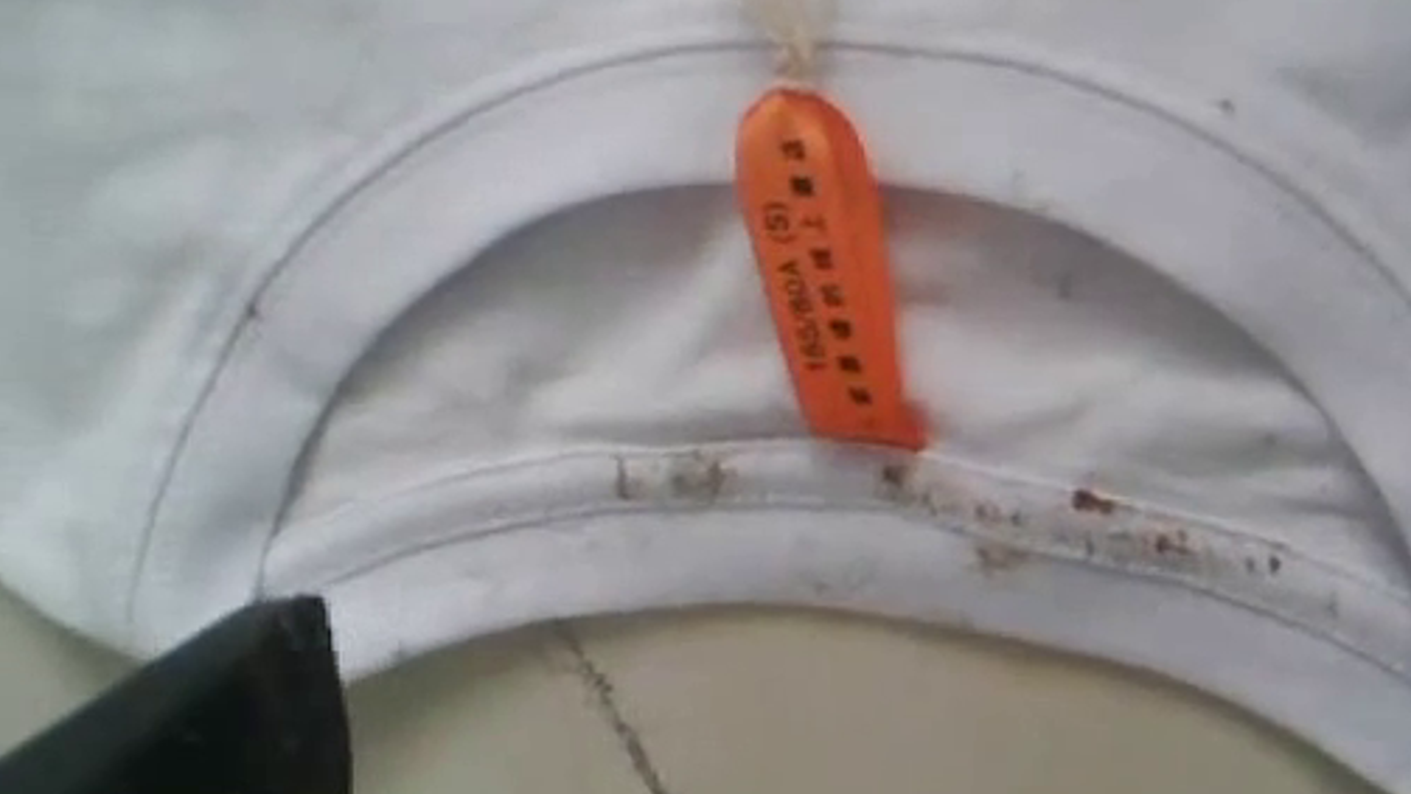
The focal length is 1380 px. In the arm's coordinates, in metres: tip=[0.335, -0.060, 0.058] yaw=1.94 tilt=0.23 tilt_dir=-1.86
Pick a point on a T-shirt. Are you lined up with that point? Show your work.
T-shirt: at (1300, 65)
Spot straight below the gripper: (980, 435)
Gap right in the image ≈ 0.039 m
Gap up in the image ≈ 0.051 m
Image right, in the arm's axes = (cos(yaw), sin(yaw)) = (cos(1.94), sin(1.94)) = (-0.361, 0.933)
Image up, in the arm's axes = (-sin(yaw), cos(yaw)) = (-0.933, -0.361)
Move = gap right × image right + gap up × image up = 0.039 × (-0.361, 0.933) + 0.051 × (-0.933, -0.361) = (-0.062, 0.018) m
New position = tip + move = (0.335, -0.060) + (-0.062, 0.018) = (0.273, -0.042) m
Length of the move = √((-0.062)² + 0.018²) = 0.065 m
Lined up (within 0.02 m)? 0.065 ≥ 0.02, so no
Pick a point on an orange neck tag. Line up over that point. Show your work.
Orange neck tag: at (806, 192)
Spot straight below the gripper: (980, 435)
Gap right in the image ≈ -0.022 m
Gap up in the image ≈ 0.035 m
Image right, in the arm's axes = (cos(yaw), sin(yaw)) = (cos(1.94), sin(1.94)) = (-0.361, 0.933)
Image up, in the arm's axes = (-sin(yaw), cos(yaw)) = (-0.933, -0.361)
Move = gap right × image right + gap up × image up = -0.022 × (-0.361, 0.933) + 0.035 × (-0.933, -0.361) = (-0.025, -0.033) m
New position = tip + move = (0.335, -0.060) + (-0.025, -0.033) = (0.310, -0.093) m
Length of the move = √((-0.025)² + (-0.033)²) = 0.041 m
Lined up already (within 0.02 m)? 0.041 ≥ 0.02, so no
